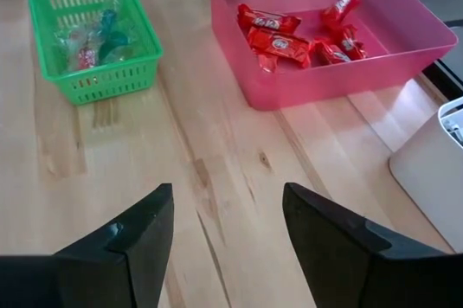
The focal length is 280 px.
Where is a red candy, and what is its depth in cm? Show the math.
Location: (281, 22)
Opposite edges: (238, 15), (295, 29)
Apparent size = sqrt((295 - 238)^2 + (29 - 15)^2) = 59 px
Actual size ≈ 7.9 cm
Depth = focal length * actual size / apparent size = 280 * 7.9 / 59 = 37.5 cm
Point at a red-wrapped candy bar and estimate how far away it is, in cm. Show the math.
Location: (281, 44)
Opposite edges: (249, 32), (309, 55)
Apparent size = sqrt((309 - 249)^2 + (55 - 32)^2) = 64 px
Actual size ≈ 8.3 cm
Depth = focal length * actual size / apparent size = 280 * 8.3 / 64 = 36.3 cm
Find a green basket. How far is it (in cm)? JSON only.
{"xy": [119, 78], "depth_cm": 28.5}
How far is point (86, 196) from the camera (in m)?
0.255
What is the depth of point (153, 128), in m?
0.299
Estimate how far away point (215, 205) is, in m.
0.263
